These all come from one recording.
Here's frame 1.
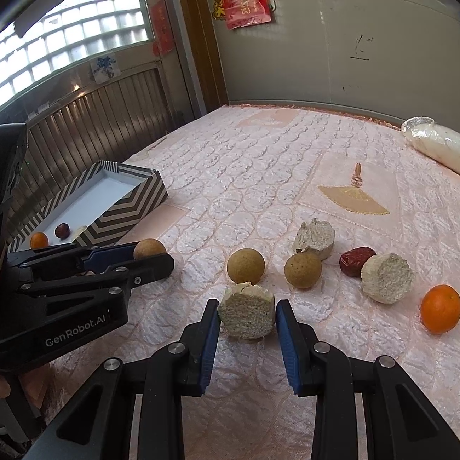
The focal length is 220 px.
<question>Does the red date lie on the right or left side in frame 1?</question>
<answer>right</answer>
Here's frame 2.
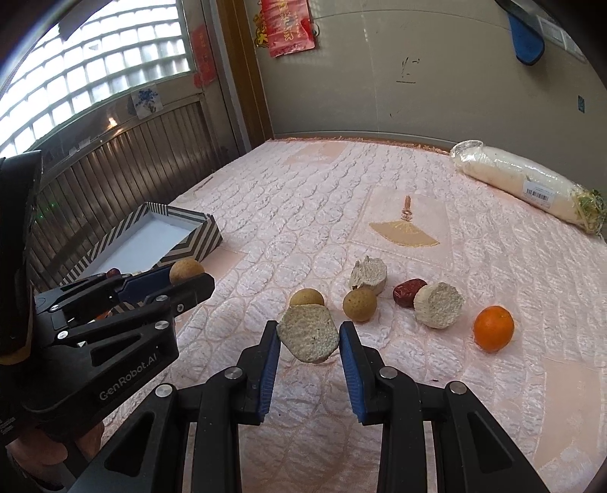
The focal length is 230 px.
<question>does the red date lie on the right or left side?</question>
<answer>right</answer>
